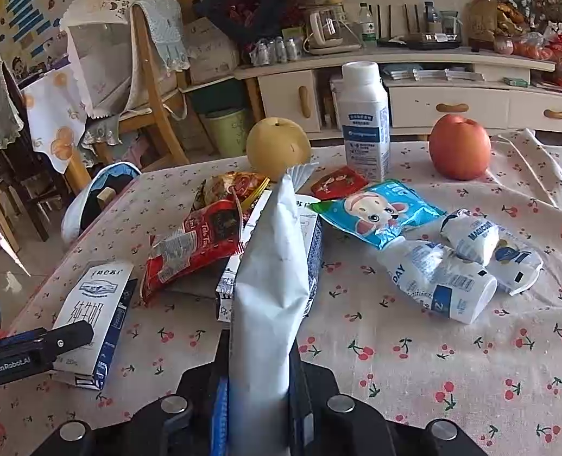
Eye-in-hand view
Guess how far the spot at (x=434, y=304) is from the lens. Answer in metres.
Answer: roughly 0.202 m
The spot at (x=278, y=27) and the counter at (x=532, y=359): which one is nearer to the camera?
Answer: the counter at (x=532, y=359)
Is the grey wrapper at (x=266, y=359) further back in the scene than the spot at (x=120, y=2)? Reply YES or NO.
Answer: NO
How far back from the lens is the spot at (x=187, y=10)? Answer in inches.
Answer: roughly 56.7 in
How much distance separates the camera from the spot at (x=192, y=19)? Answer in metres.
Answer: roughly 1.454 m
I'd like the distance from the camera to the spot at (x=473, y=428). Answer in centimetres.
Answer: roughly 14.3 cm
